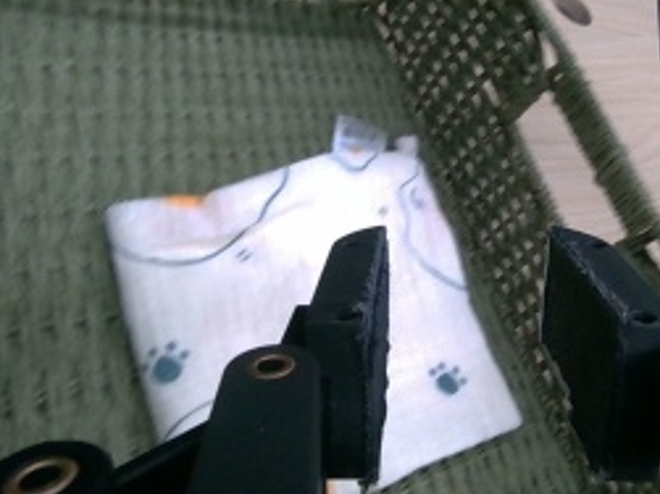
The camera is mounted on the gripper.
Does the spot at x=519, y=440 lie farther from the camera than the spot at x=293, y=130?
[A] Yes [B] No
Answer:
B
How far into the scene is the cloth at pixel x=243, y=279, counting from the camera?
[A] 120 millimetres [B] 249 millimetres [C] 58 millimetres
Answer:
B
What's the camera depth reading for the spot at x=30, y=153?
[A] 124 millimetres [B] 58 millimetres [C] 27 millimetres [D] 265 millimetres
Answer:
D
